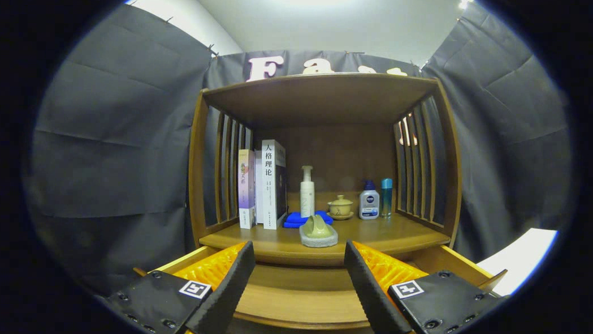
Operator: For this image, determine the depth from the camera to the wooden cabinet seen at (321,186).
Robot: 25.4 in.
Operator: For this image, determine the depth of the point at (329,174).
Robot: 25.4 in.
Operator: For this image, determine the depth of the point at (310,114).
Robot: 21.5 in.
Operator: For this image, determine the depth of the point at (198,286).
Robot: 2.5 in.
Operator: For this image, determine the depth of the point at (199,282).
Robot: 2.9 in.
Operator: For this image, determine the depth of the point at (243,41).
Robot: 79.3 in.
